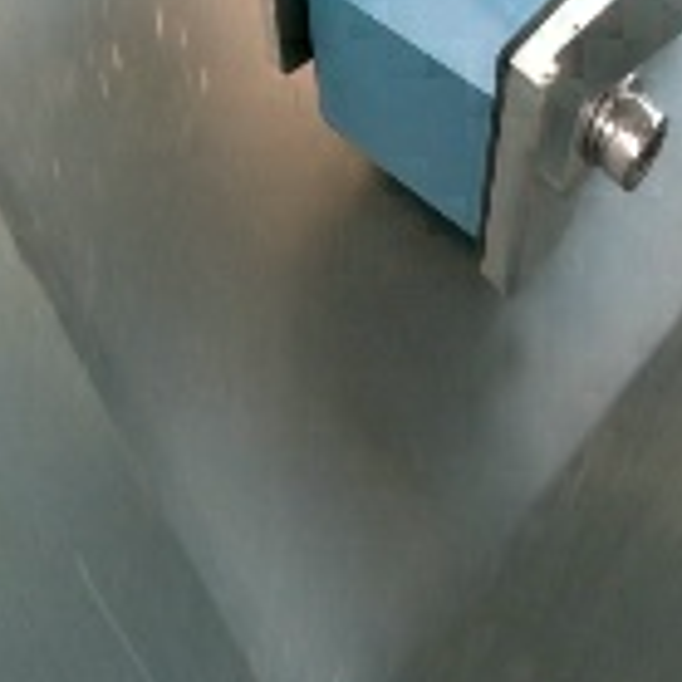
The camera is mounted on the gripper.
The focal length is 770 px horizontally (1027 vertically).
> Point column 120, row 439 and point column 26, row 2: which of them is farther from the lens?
point column 26, row 2
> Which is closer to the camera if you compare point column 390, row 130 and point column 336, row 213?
point column 390, row 130
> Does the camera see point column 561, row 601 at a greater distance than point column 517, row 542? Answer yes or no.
no
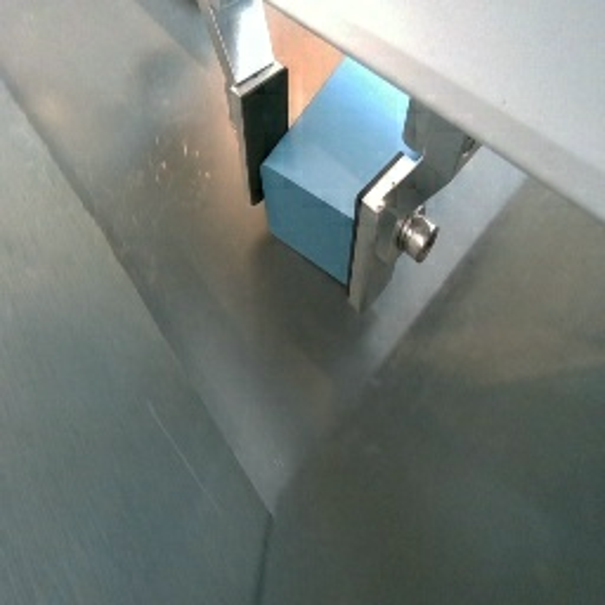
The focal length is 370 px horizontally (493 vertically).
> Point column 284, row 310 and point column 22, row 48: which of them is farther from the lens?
point column 22, row 48
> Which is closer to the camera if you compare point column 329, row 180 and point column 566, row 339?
point column 566, row 339
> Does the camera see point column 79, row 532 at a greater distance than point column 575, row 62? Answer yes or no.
yes
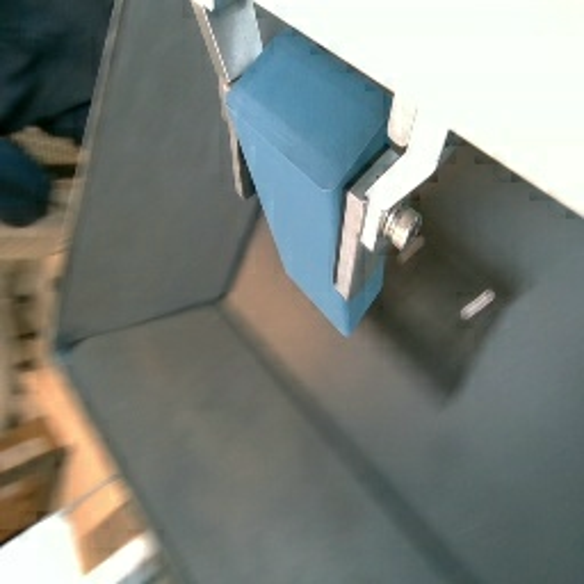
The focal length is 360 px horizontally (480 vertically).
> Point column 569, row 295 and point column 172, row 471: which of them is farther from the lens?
point column 172, row 471
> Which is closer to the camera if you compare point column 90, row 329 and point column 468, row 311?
point column 468, row 311
